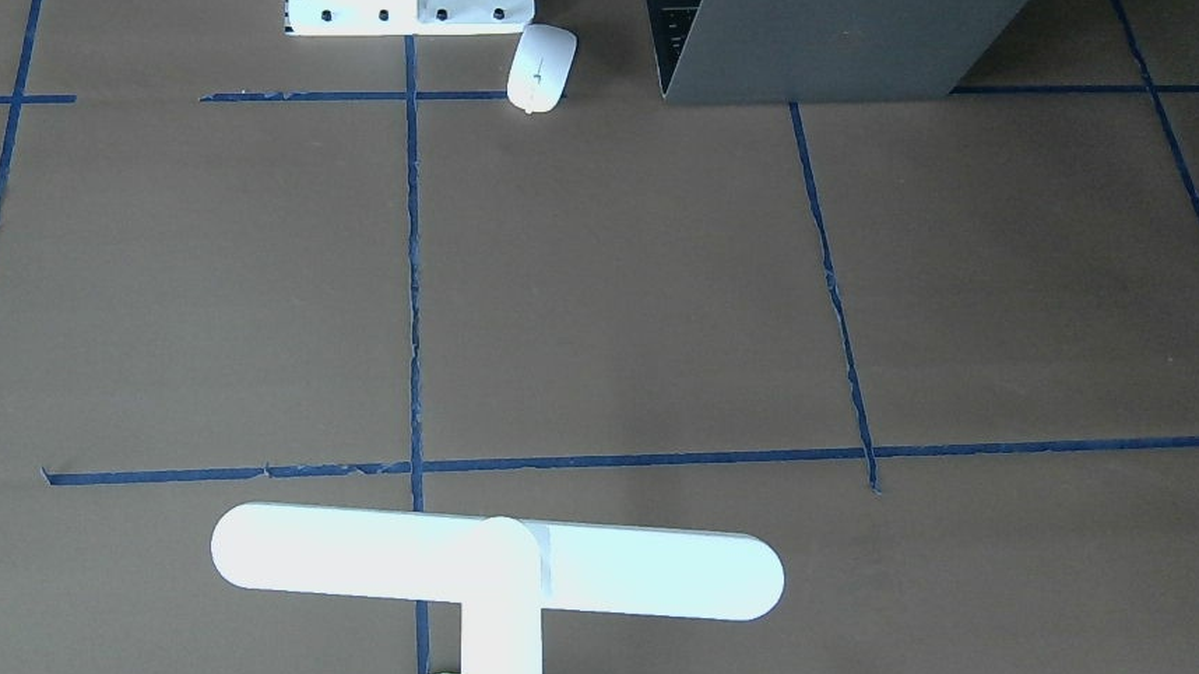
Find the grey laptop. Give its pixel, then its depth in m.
(741, 23), 0.875 m
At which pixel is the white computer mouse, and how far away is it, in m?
(541, 63), 0.992 m
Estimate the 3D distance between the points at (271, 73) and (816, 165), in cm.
57.0
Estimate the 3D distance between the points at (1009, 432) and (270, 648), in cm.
67.7
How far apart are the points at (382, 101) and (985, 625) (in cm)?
73.7
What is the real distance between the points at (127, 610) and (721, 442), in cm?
51.9
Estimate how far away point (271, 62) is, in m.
1.01
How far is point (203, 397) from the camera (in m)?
0.85
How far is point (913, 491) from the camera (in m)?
0.85
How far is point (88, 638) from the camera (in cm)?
76.9
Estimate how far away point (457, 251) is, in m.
0.92
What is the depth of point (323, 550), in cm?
46.4
